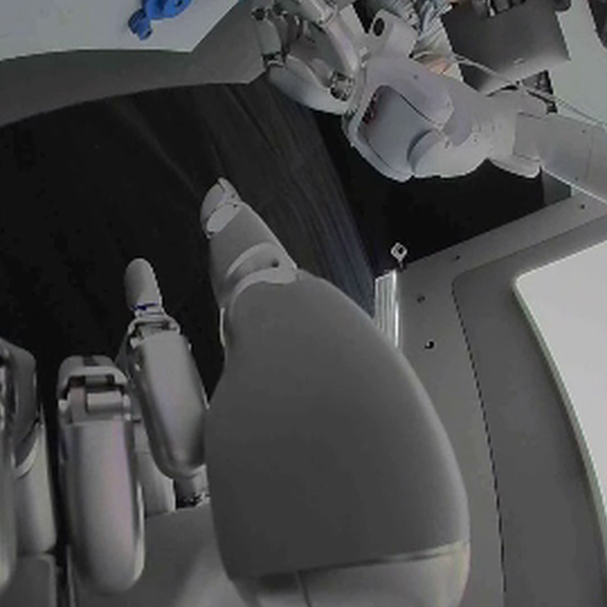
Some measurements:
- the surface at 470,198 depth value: 9.9 feet
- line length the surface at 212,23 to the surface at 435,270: 10.2 feet
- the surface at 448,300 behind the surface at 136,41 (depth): 7.8 feet
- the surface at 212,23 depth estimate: 1.1 feet
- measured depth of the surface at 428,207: 10.3 feet
